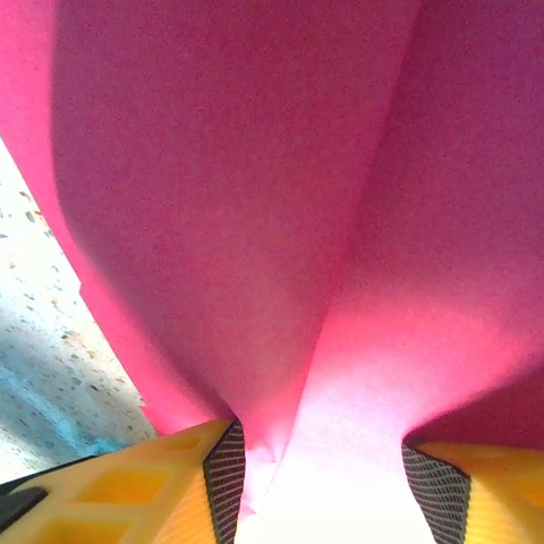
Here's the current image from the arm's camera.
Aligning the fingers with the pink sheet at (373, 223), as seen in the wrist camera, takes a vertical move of five centimetres up.
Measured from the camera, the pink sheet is six centimetres away.
